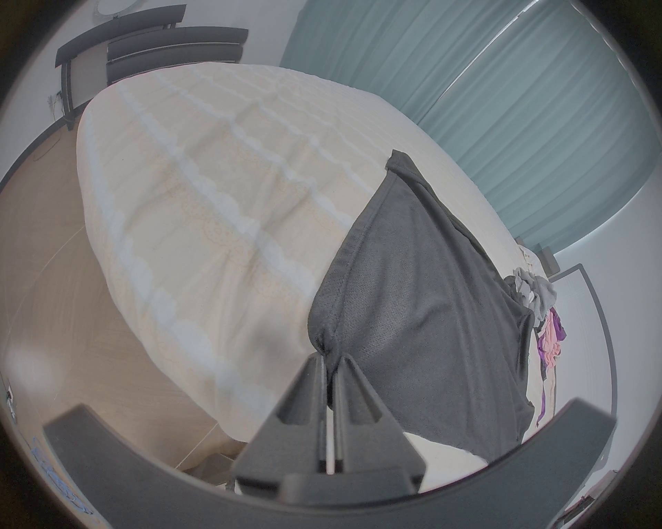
1. Compared with the spot at pixel column 296, row 294, is the spot at pixel column 493, row 226 farther from the camera?
Yep.
2. Pick the farther one: the spot at pixel column 326, row 235 or the spot at pixel column 266, row 366.
The spot at pixel column 326, row 235.
3. Report the depth value at the spot at pixel column 218, row 280. Round it.
0.10 m.
4. What's the 3D distance the spot at pixel column 266, row 366 to the spot at pixel column 493, row 226? Round it.
0.93 m.
5. Quick check: how far is the spot at pixel column 194, row 208 from the spot at pixel column 326, row 235? Round it.
0.10 m.
